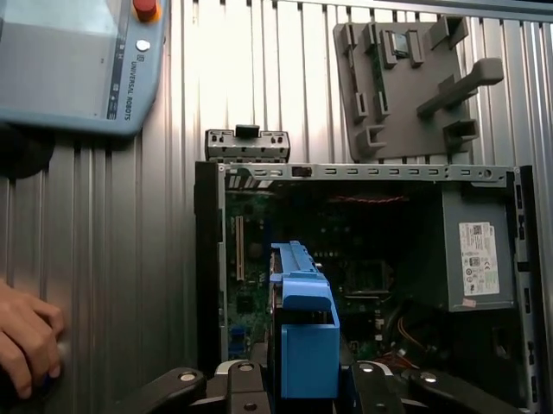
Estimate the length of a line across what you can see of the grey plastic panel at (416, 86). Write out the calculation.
True size ≈ 20.5 cm
Endpoints: (342, 93), (501, 79)
Size in pixels = √((501 - 342)² + (93 - 79)²) = 160 px
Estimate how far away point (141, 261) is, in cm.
46.1
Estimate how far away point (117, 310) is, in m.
0.452
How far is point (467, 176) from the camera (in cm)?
35.6
